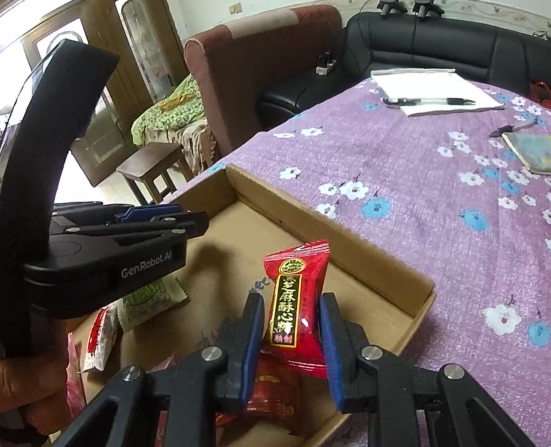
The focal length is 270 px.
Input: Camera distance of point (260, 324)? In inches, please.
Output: 4.0
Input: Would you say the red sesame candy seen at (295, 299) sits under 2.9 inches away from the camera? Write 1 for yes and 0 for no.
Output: 0
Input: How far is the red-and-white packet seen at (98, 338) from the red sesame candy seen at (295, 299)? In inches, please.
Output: 6.2
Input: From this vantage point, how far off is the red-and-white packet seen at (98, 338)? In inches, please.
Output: 6.2
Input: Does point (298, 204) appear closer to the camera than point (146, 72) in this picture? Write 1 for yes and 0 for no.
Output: 1
